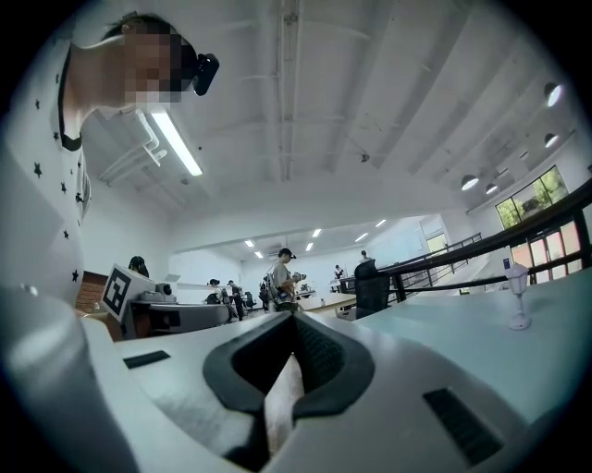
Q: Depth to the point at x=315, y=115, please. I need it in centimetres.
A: 181.0 centimetres
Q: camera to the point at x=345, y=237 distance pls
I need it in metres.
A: 4.898 metres
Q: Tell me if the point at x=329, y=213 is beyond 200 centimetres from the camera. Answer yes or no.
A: Yes
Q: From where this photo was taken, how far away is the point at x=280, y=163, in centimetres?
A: 245.8 centimetres
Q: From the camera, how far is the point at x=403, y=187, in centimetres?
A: 318.2 centimetres
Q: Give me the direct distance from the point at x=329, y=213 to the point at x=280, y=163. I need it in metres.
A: 1.418 metres
